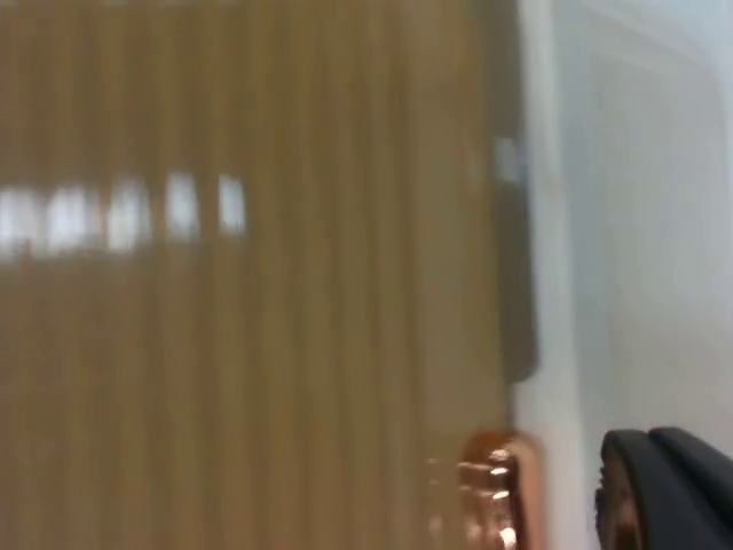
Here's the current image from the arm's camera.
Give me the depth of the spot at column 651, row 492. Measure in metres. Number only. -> 0.095
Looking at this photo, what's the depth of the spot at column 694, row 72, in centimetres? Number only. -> 22.2
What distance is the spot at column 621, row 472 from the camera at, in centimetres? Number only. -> 10.6
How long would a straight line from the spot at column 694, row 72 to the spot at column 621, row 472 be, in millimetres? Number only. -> 163
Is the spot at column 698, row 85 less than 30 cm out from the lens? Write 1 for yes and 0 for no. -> 1
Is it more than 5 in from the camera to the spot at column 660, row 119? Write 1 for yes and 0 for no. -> 1
